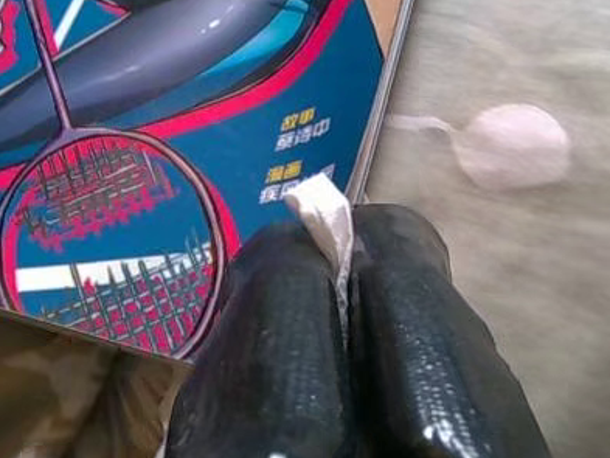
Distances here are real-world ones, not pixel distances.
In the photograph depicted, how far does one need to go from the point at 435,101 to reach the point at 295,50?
0.03 meters

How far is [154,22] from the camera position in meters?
0.14

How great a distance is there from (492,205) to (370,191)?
25 mm

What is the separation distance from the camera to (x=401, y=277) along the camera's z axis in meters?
0.08

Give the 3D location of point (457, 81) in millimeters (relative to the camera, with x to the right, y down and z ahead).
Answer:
(32, -31, 130)

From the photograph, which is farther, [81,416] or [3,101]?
[3,101]

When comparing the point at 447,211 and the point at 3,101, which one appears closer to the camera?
the point at 447,211

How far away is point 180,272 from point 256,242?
0.03 metres

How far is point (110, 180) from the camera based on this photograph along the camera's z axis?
0.444ft

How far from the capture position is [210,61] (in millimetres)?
137

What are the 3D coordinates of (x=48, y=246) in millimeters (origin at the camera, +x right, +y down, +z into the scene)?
(-54, 4, 132)

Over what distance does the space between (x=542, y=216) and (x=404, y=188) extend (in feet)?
0.09

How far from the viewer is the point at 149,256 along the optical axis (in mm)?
129

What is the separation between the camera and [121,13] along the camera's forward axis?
0.472ft

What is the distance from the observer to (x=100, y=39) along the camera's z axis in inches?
5.76

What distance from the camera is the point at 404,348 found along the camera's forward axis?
0.06m

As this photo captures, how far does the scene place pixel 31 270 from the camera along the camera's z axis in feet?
0.43

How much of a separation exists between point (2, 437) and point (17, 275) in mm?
32

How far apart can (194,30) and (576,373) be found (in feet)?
0.34

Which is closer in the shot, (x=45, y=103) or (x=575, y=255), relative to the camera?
(x=575, y=255)

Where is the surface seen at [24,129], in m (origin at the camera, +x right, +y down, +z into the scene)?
(-0.064, -0.023, 0.142)
